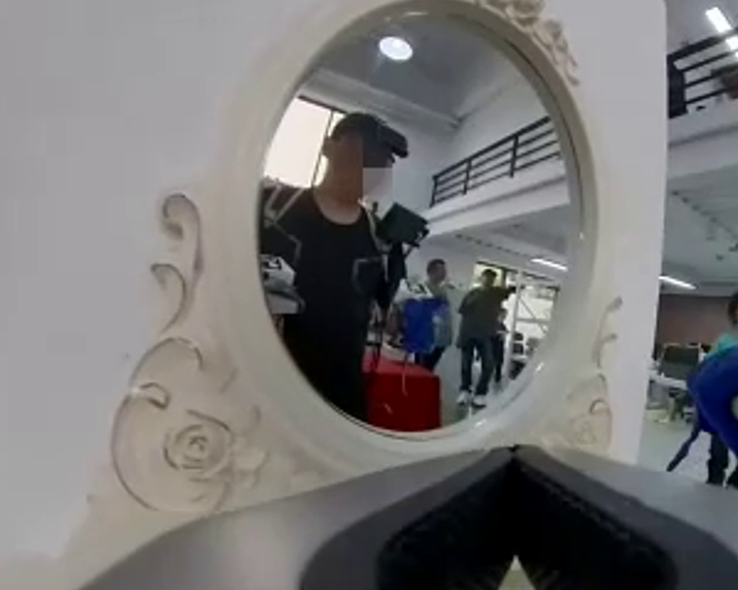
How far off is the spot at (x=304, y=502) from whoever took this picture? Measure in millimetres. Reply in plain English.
In this image, the depth of the spot at (x=304, y=502) is roughly 84 mm.
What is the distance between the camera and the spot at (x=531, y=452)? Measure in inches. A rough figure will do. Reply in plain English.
From the lens, the spot at (x=531, y=452) is about 4 in away.
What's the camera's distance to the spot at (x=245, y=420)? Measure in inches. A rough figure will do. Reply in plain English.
The camera is separated from the spot at (x=245, y=420) by 15 in.
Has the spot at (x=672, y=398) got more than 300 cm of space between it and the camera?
Yes
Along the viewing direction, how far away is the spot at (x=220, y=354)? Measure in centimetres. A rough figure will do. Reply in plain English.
The distance from the camera to the spot at (x=220, y=354) is 36 cm.
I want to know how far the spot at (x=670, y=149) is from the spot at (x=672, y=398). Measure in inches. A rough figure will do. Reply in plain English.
In the real scene, the spot at (x=670, y=149) and the spot at (x=672, y=398) are separated by 153 in, point to point.
